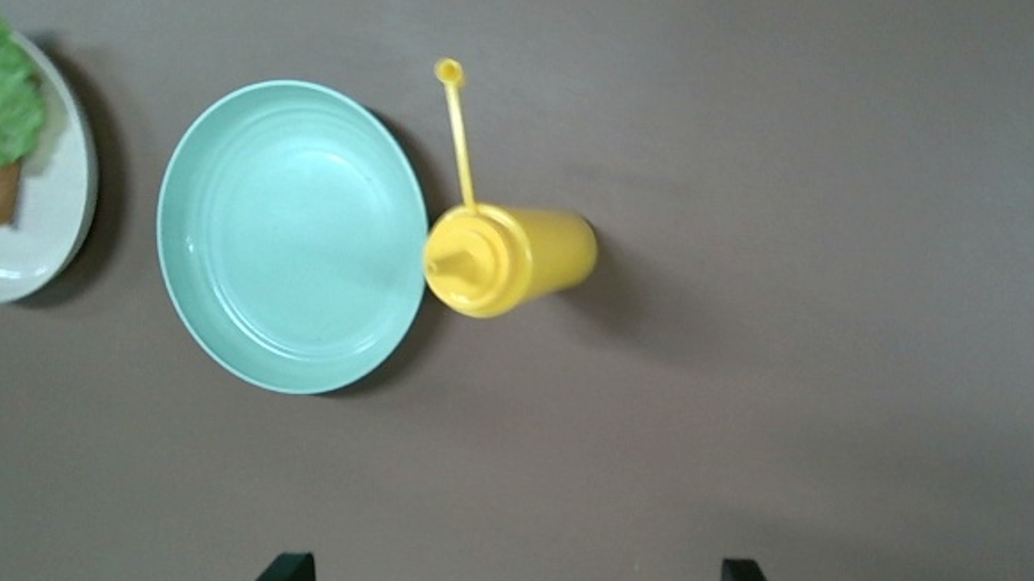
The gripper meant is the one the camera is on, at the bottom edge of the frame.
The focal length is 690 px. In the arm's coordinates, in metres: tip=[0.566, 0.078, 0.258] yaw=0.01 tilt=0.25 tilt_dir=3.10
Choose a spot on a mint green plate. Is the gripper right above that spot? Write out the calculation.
Mint green plate: at (289, 211)
Spot straight below the gripper: (656, 377)
Error right in the image ≈ -0.243 m
Error up in the image ≈ 0.105 m
Image right, in the arm's axes = (cos(yaw), sin(yaw)) = (cos(0.01), sin(0.01)) = (1.000, 0.010)
Image up, in the arm's axes = (-sin(yaw), cos(yaw)) = (-0.010, 1.000)
Move = error right × image right + error up × image up = -0.243 × (1.000, 0.010) + 0.105 × (-0.010, 1.000) = (-0.244, 0.103) m
Target = tip + move = (0.566, 0.078) + (-0.244, 0.103) = (0.322, 0.181) m
Length of the move = √((-0.244)² + 0.103²) = 0.265 m
Lined up (within 0.02 m)? 0.265 ≥ 0.02, so no
